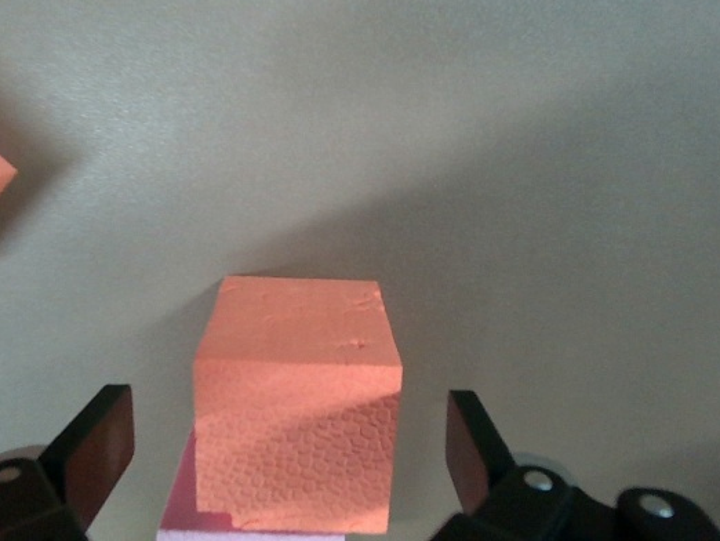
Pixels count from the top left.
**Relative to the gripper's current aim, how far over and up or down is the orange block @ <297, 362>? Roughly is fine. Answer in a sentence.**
Along its own axes, the gripper should go toward the orange block @ <297, 362> by 0.00 m to the right and 0.02 m up.

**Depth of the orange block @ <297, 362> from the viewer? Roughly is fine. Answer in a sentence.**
The z-distance from the camera to the orange block @ <297, 362> is 0.15 m.

